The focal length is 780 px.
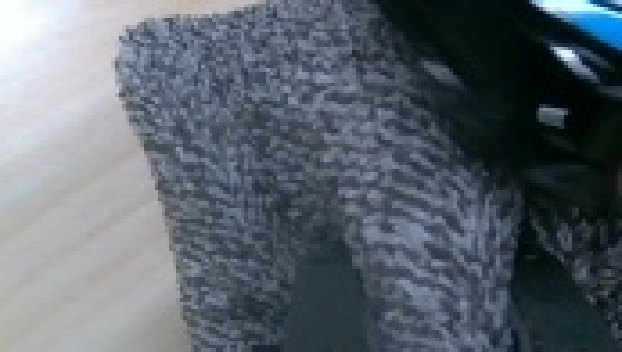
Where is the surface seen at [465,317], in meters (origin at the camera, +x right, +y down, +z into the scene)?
(0.017, 0.015, 0.082)

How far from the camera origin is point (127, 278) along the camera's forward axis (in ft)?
0.572

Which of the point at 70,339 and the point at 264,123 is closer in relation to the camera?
the point at 264,123

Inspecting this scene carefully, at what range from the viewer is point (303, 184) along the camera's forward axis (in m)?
0.102

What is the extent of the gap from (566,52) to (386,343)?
0.035m

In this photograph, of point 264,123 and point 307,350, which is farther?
point 264,123

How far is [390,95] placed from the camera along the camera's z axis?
99 millimetres

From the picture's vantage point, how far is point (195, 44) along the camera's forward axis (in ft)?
0.398

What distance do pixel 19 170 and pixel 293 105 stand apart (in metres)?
0.109

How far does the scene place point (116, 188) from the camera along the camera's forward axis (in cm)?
19.0

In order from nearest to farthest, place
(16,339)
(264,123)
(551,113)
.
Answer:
(551,113), (264,123), (16,339)

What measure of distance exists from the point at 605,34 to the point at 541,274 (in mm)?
28

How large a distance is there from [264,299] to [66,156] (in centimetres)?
10.5

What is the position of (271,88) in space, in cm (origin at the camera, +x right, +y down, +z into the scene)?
(-0.5, -1.2, 11.0)

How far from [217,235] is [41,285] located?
7.9 cm

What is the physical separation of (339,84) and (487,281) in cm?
3.3

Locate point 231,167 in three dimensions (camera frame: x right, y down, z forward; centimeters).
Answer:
(-1.1, -0.1, 11.2)

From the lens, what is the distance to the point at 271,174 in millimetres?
108

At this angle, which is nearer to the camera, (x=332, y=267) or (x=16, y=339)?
(x=332, y=267)

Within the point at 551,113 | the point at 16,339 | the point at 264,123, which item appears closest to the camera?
the point at 551,113

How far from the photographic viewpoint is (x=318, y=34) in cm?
11.0

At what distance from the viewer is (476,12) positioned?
0.247 feet

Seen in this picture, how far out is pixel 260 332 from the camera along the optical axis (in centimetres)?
10.5
